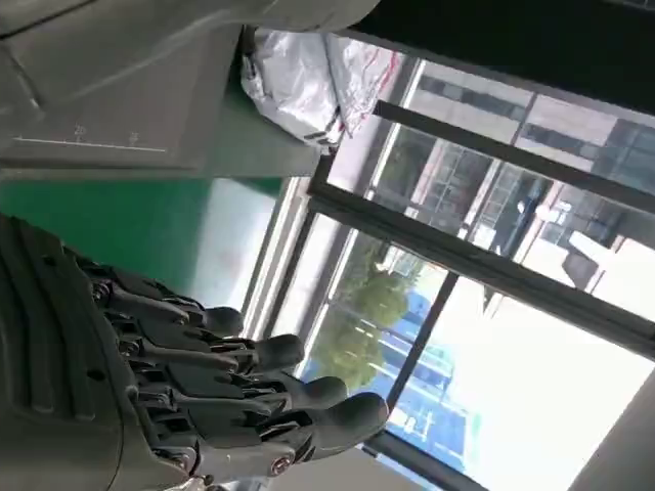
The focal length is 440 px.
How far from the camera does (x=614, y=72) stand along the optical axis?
27.0 centimetres

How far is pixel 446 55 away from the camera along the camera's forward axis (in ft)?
1.010

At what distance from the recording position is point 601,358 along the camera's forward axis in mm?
2811

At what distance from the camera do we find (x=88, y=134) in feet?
0.897

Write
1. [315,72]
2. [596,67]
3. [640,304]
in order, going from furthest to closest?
[640,304], [315,72], [596,67]

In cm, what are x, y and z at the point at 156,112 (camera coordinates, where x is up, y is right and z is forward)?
(10.1, -13.0, 32.4)

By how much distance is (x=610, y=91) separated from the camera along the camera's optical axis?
0.894 feet

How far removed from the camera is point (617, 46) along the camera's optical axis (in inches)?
10.41

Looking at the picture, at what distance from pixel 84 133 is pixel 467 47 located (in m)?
0.255

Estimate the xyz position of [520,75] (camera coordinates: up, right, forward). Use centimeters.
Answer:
(10.8, 12.1, 29.1)

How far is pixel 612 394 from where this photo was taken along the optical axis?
280.8cm

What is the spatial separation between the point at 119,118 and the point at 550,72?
0.279 metres

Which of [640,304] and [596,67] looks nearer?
[596,67]

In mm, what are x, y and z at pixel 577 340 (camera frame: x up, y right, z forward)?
(-585, 1531, 2843)

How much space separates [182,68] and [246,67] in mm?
93

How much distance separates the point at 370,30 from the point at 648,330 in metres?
3.112

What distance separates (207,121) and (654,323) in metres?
3.132

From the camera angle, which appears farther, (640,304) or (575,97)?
(640,304)

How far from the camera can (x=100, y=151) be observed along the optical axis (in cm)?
29.0

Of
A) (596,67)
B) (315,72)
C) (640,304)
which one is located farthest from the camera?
(640,304)

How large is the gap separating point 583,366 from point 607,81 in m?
3.052

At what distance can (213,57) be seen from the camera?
36.1 centimetres
